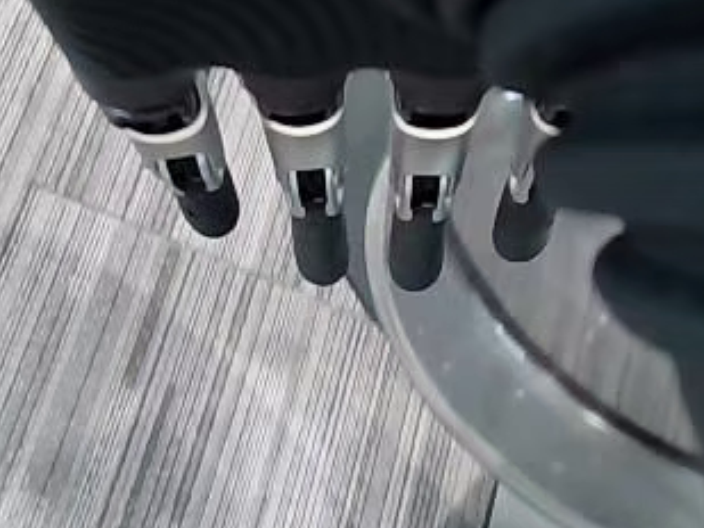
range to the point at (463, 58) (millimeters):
87
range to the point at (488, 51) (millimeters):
69
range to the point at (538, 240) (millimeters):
183
